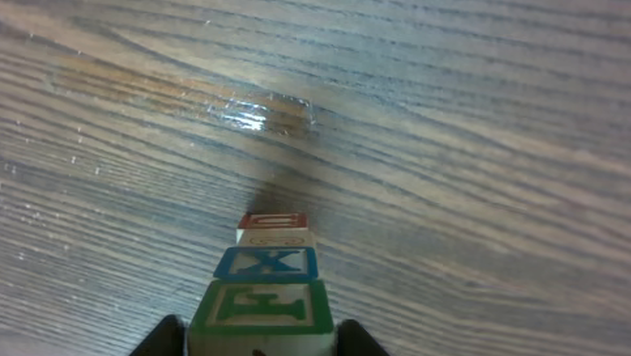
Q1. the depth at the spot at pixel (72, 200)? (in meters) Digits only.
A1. 0.198

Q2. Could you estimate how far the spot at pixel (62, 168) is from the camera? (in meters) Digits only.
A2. 0.196

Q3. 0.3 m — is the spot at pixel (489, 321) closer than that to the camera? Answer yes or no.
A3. Yes.

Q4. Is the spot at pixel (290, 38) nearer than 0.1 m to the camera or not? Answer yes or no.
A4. No.

